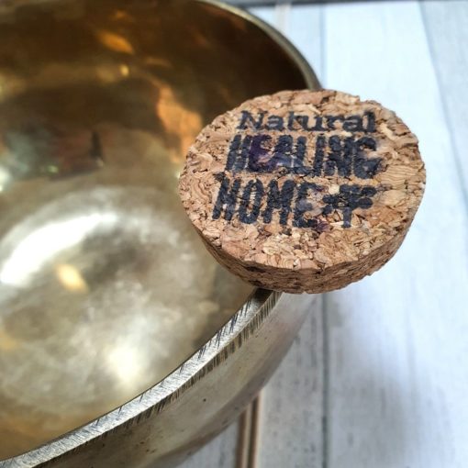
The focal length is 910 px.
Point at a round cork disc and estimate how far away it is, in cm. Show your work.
Location: (304, 189)
Edge pixels: (183, 200), (423, 178)
Size in the image = √((423 − 183)² + (200 − 178)²) = 241 px
True size ≈ 4.4 cm
Distance from the camera = focal length × true size ÷ size in the image = 910 × 4.4 ÷ 241 = 16.6 cm
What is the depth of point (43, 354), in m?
0.21
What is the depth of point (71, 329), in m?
0.22
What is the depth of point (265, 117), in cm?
17.9
